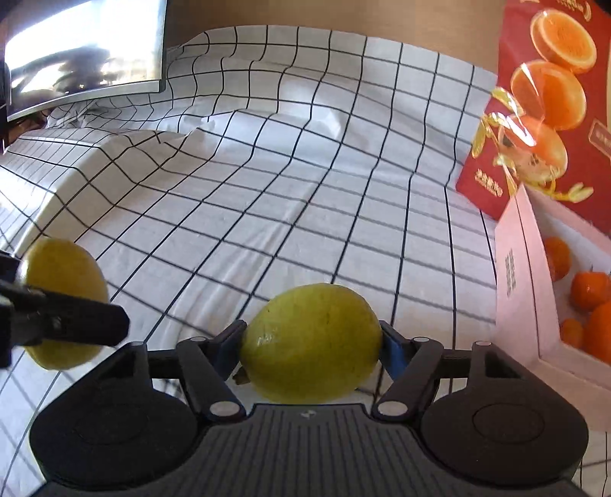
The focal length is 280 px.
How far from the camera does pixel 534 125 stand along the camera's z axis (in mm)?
197

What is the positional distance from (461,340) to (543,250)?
0.280 feet

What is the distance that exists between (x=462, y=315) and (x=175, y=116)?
423 millimetres

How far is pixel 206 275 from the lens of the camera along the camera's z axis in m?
0.195

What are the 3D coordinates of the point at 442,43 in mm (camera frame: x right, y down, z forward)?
(164, -264, 246)

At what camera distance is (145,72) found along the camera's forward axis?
0.248m

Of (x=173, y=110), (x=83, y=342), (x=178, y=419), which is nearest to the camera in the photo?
(x=178, y=419)

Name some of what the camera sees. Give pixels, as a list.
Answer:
- dark screen [84, 50]

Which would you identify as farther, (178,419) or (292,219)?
(292,219)

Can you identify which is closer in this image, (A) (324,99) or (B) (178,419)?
(B) (178,419)

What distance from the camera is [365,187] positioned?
0.969 feet

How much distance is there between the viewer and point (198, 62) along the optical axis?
12.23 inches

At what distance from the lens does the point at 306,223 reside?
0.244 metres

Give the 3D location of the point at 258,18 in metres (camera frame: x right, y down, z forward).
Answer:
(-0.071, -0.338, 0.291)

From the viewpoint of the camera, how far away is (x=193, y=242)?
218 mm

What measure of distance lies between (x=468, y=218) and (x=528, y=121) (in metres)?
0.131

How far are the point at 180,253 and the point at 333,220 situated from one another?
133 millimetres

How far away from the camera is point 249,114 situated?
0.313 metres
